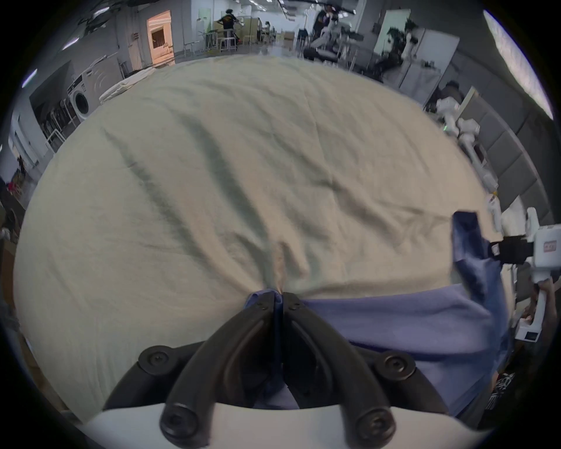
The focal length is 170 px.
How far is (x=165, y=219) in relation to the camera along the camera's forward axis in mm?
112

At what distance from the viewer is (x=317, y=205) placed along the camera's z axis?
13.4cm

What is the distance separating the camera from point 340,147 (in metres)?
0.172

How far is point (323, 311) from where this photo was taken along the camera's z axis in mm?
107

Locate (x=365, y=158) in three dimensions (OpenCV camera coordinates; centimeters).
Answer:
(10.2, -7.9, 17.1)

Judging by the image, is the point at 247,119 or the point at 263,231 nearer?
the point at 263,231

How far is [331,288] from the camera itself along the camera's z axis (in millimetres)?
113

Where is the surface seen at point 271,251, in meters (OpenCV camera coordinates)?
(-0.007, 0.018, 0.115)

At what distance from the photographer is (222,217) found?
0.122 metres

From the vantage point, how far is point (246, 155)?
0.146 meters

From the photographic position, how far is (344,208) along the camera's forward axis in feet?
0.451

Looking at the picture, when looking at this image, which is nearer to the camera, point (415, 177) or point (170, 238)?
point (170, 238)

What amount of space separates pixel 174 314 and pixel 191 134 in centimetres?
18.3

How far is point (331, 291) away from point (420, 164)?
264mm

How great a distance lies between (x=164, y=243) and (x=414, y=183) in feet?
0.944

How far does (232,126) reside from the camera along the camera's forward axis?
0.543ft

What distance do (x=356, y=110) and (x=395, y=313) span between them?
320 mm

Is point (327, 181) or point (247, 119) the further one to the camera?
point (247, 119)

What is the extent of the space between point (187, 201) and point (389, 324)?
0.639 ft

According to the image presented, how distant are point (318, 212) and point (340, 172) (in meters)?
0.055

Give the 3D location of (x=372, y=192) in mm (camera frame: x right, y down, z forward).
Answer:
(92, -33, 149)

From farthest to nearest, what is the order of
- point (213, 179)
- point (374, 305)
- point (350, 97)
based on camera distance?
point (350, 97)
point (213, 179)
point (374, 305)

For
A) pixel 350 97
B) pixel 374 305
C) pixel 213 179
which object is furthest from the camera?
pixel 350 97
